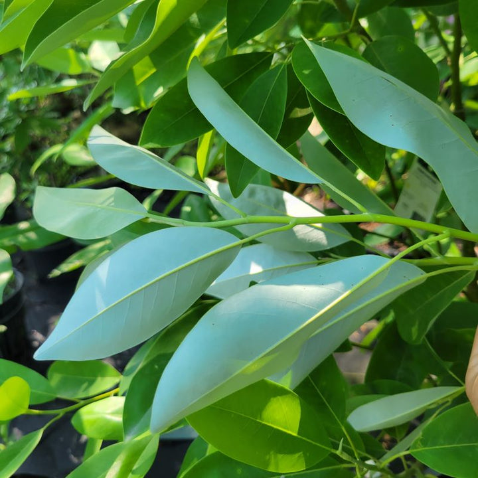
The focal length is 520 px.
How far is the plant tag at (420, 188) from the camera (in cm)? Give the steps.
Edge pixels: (419, 162), (400, 216)
Physical size ≈ 7.5 cm
Size in pixels = √((419 - 400)² + (216 - 162)²) = 57 px
Depth = focal length × physical size / size in pixels = 520 × 7.5 / 57 = 68.4 cm
